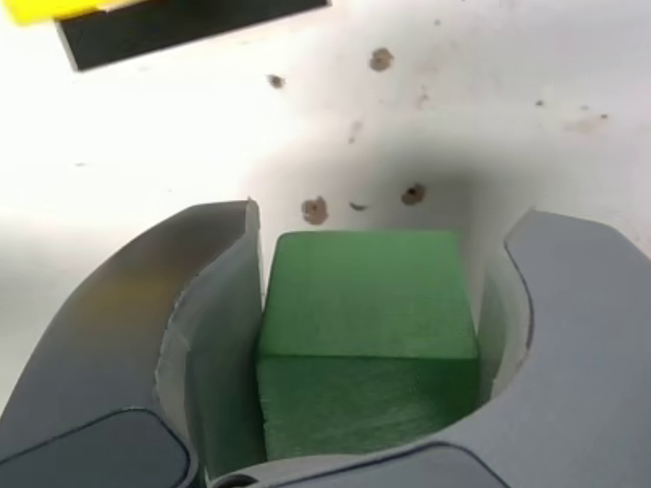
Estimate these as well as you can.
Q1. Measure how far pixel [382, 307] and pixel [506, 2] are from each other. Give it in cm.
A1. Approximately 15 cm.

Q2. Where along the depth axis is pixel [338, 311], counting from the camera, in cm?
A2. Approximately 12 cm.

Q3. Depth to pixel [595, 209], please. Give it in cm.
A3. Approximately 26 cm.

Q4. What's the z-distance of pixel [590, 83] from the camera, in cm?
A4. Approximately 24 cm.

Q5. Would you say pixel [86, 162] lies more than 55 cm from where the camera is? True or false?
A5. False.

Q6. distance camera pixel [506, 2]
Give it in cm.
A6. Approximately 22 cm.

